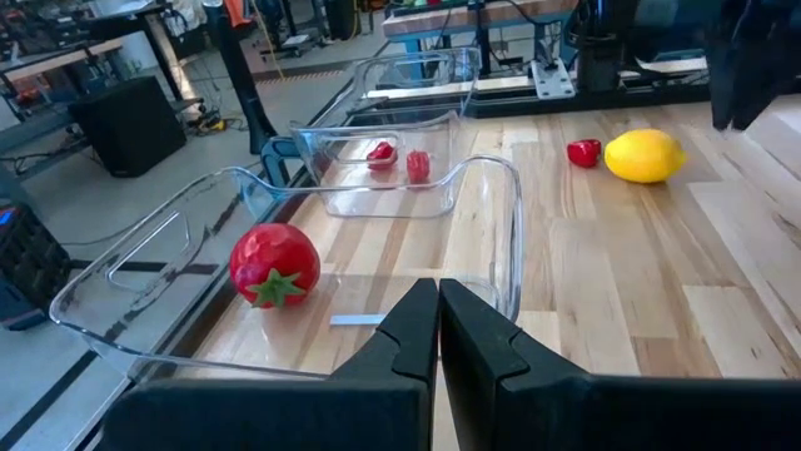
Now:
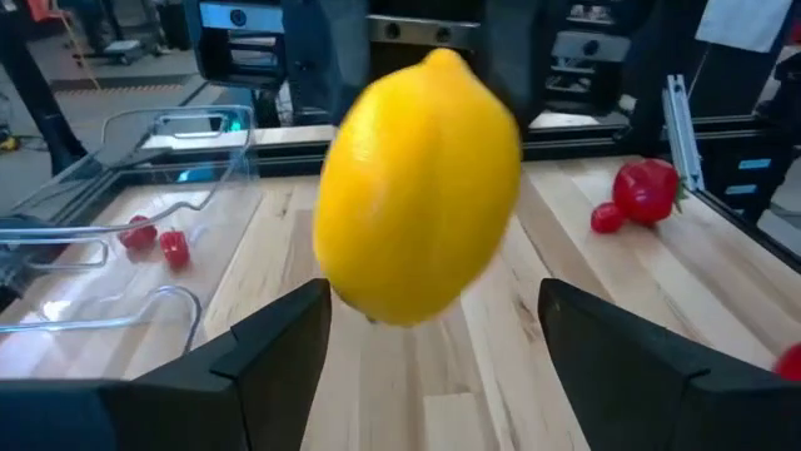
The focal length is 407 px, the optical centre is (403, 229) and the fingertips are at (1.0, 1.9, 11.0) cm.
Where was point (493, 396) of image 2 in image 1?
[765, 291]
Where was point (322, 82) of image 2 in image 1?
out of view
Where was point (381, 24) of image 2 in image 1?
out of view
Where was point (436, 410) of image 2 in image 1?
[698, 296]
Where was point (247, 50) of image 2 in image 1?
out of view
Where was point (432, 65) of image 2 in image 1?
out of view
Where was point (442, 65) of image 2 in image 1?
out of view
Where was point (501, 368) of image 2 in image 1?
[770, 271]
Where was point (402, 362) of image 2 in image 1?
[651, 257]
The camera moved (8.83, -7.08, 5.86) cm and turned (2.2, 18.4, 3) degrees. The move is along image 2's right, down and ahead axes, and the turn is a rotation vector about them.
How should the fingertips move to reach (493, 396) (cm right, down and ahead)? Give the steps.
Match in image 1: (765, 291)
Lens distortion: small
With the camera's turn undone = (765, 291) rotated by (-2.2, -18.4, -3) degrees = (581, 281)
Parallax in y = 281 - 396 = -115 px
Pixels from centre = 281 - 229 = 52 px
Depth = (focal length * move down - pixels from centre * move ahead) / parallax = (407 * (-7.08) - 52 * 5.86) / (-115) = (-2881.56 - 304.72) / (-115) = -3186.28 / (-115) = 27.7 cm
Right of the camera ~ 6.2 cm
Down from the camera ~ 11.5 cm
Offset = (right, down, depth) - fingertips = (6.2, 11.5, 27.7) - (1.0, 1.9, 11.0) = (5.2, 9.6, 16.7) cm
Between the fingers? no
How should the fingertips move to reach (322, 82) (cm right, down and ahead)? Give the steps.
Match in image 1: out of view, so can't triangulate
Depth by eye ~ 15.6 cm
Right of the camera = (x - centre x) * depth / focal length = (322 - 403) * 15.6 / 407 = -3.1 cm
Down from the camera = (y - centre y) * depth / focal length = (82 - 229) * 15.6 / 407 = -5.6 cm
Offset = (right, down, depth) - fingertips = (-3.1, -5.6, 15.6) - (1.0, 1.9, 11.0) = (-4.1, -7.5, 4.6) cm
Between the fingers? no
